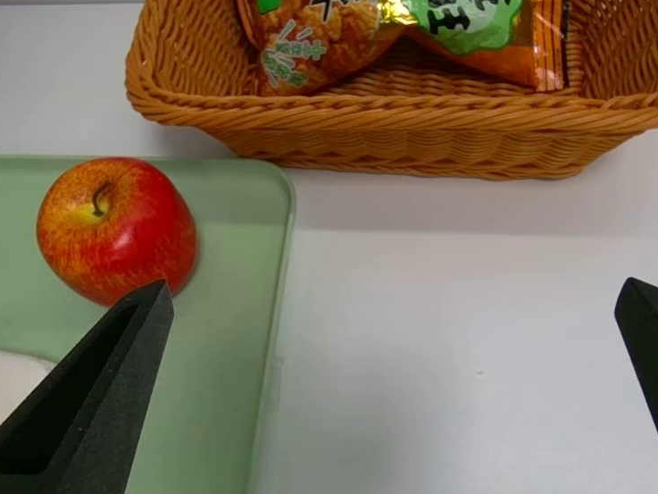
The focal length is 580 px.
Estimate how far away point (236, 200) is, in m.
0.36
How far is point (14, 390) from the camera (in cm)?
29.8
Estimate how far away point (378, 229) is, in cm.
35.1
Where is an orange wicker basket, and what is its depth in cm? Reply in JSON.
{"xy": [419, 119], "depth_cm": 27.3}
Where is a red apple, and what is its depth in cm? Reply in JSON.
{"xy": [117, 239], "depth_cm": 28.2}
